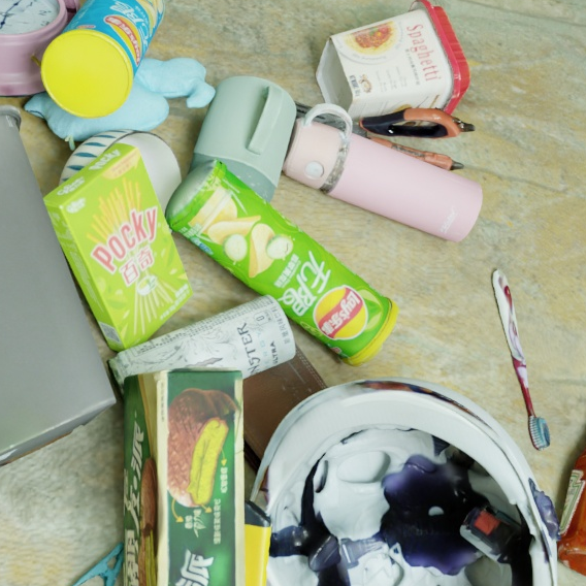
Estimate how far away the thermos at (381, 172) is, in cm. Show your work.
Edge pixels: (294, 132), (480, 213)
Actual size across the view ≈ 19.8 cm
Size in the image = √((480 − 294)² + (213 − 132)²) = 203 px
Focal length ≈ 950 px
Distance = focal length × actual size ÷ size in the image = 950 × 19.8 ÷ 203 = 92.7 cm
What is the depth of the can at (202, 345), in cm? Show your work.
Edge pixels: (119, 385), (287, 320)
Actual size across the view ≈ 14.8 cm
Size in the image = √((287 − 119)² + (385 − 320)²) = 180 px
Distance = focal length × actual size ÷ size in the image = 950 × 14.8 ÷ 180 = 78.1 cm
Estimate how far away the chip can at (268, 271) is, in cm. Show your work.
Edge pixels: (181, 182), (385, 339)
Actual size across the view ≈ 22.3 cm
Size in the image = √((385 − 181)² + (339 − 182)²) = 257 px
Distance = focal length × actual size ÷ size in the image = 950 × 22.3 ÷ 257 = 82.4 cm
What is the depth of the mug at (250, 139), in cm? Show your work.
Edge pixels: (272, 82), (239, 179)
Actual size across the view ≈ 9.4 cm
Size in the image = √((272 − 239)² + (179 − 82)²) = 102 px
Distance = focal length × actual size ÷ size in the image = 950 × 9.4 ÷ 102 = 87.5 cm
